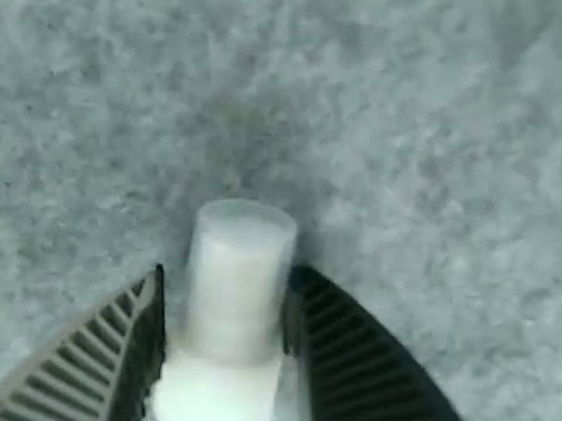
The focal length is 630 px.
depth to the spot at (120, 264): 0.116 m
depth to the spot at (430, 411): 0.090 m
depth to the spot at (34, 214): 0.112 m
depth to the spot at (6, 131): 0.105 m
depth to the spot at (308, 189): 0.111 m
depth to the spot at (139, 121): 0.105 m
